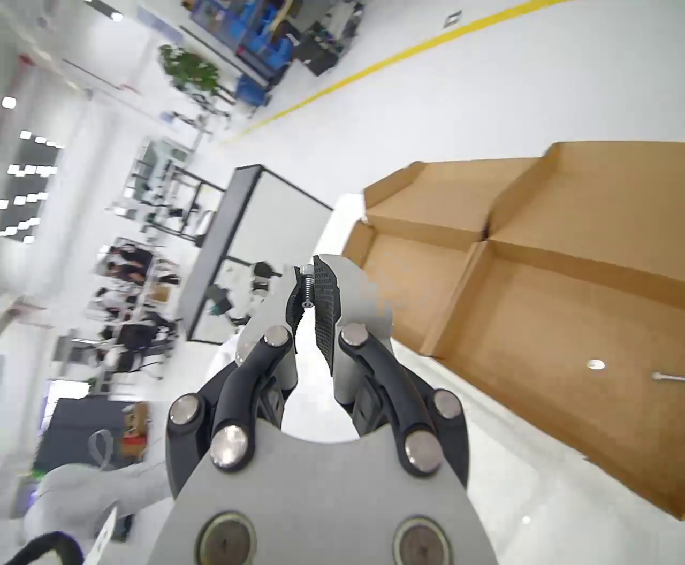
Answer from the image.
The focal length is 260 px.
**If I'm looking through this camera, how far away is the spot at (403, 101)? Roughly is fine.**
Around 193cm.

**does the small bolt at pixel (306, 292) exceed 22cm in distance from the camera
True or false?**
False.

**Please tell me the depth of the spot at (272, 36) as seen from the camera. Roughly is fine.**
Around 414cm.

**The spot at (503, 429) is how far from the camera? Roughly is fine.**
Around 36cm.

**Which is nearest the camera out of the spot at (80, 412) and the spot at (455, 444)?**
The spot at (455, 444).

